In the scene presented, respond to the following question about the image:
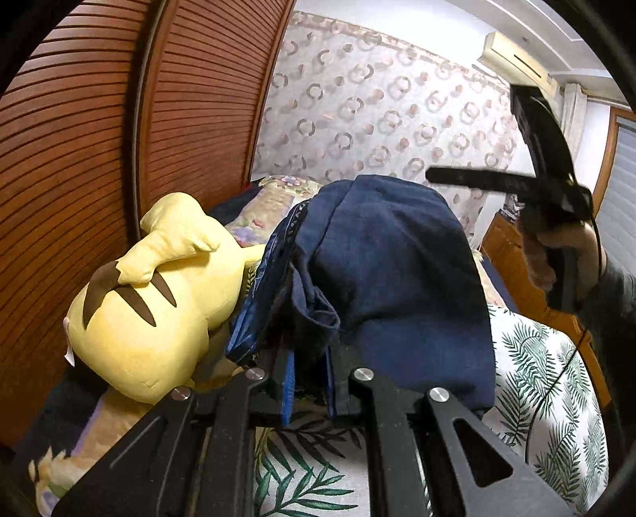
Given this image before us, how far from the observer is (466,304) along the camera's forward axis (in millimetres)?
147

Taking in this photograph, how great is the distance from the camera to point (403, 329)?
0.428 ft

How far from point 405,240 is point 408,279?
1.14 inches

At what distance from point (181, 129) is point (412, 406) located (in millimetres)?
706

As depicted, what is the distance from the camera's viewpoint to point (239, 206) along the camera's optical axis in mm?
866

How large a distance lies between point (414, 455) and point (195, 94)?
0.756 meters

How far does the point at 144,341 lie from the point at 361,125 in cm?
194.3

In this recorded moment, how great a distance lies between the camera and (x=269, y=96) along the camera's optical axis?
5.325ft

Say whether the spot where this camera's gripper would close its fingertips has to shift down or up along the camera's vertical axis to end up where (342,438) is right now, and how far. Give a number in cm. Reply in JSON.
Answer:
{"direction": "down", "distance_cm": 7.5}

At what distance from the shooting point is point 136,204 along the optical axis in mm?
436

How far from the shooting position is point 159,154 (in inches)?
18.29

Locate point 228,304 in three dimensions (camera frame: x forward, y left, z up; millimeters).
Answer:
(420, 148, -63)

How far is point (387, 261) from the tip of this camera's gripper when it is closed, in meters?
0.064

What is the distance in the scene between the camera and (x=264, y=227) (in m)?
0.742

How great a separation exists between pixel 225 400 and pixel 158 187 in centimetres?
61.7

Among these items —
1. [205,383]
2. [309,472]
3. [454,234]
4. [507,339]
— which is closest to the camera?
[309,472]

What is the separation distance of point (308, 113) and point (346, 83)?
1.300 feet

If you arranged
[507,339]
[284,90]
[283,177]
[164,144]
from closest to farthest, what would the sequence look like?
[507,339], [164,144], [283,177], [284,90]

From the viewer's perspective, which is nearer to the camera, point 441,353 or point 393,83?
point 441,353

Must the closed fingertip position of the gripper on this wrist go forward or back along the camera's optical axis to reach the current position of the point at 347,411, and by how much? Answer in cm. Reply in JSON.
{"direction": "back", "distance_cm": 6.7}

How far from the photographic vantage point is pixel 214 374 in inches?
14.72

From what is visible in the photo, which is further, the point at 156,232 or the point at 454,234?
the point at 156,232

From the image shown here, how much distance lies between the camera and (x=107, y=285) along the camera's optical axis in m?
0.240

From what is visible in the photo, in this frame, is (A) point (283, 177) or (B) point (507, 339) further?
(A) point (283, 177)

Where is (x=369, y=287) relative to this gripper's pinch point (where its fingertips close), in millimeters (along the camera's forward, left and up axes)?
(7, -33, 24)

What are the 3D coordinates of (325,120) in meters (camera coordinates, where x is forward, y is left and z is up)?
(1.677, -0.113, 1.163)

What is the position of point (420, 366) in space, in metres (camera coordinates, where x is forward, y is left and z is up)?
(0.119, -0.060, -0.054)
